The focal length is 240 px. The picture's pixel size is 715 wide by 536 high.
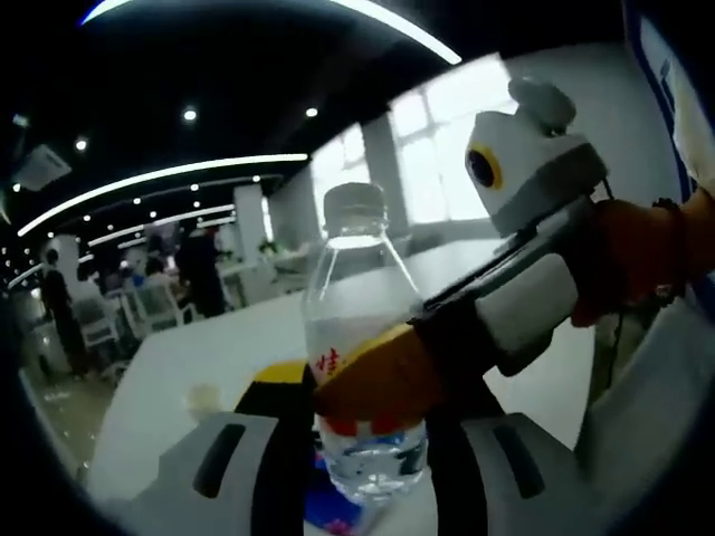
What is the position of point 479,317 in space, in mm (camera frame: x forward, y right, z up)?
(60, 32, -16)

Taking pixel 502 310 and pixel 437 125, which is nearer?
pixel 502 310

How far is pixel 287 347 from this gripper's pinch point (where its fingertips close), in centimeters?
51.3

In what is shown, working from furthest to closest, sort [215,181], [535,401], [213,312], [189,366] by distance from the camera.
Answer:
1. [215,181]
2. [213,312]
3. [189,366]
4. [535,401]

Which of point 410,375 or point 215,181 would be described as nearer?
point 410,375

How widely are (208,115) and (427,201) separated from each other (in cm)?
315.8

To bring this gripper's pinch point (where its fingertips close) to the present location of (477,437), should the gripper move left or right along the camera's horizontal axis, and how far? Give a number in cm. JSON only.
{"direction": "right", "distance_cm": 3.3}

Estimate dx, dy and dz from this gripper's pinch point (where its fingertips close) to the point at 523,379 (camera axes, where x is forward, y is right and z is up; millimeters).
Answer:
(163, 255, -139)

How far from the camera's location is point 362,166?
349.6 centimetres

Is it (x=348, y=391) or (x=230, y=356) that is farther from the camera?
(x=230, y=356)

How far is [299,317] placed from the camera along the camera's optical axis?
2.567 feet

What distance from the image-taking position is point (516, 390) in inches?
10.61

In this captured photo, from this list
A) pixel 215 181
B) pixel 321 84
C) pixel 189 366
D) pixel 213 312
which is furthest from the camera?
pixel 215 181

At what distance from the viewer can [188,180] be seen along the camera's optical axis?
3755 millimetres

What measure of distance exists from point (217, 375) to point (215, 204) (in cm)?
654.3

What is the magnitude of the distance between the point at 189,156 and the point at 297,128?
202.2 cm

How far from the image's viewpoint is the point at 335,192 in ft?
0.358

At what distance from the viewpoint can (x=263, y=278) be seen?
9.795 ft

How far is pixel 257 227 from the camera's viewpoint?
17.650 ft

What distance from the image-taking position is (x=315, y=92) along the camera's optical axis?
260.5cm

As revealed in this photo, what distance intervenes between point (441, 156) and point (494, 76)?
3.875 feet

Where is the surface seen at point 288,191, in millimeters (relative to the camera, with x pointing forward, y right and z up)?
(5558, -1960, 1757)

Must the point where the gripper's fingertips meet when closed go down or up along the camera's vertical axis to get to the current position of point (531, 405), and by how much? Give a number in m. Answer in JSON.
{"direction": "down", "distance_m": 0.152}

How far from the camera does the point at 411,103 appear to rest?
251.1 cm

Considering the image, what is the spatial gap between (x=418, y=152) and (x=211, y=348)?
2.885m

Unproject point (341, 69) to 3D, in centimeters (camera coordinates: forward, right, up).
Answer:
(220.2, -31.5, 235.3)

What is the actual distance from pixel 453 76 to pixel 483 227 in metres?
1.784
